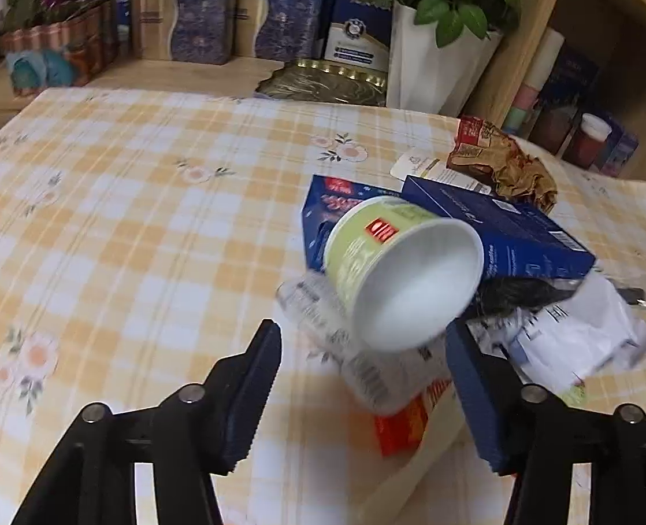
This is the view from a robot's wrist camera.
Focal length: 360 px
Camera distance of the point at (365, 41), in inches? 24.5 in
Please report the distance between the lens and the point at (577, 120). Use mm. 508 mm
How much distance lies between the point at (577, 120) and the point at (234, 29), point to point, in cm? 69.5 cm
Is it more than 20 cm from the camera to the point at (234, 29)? yes
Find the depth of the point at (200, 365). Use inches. 8.5 in
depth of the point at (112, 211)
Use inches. 11.2 in
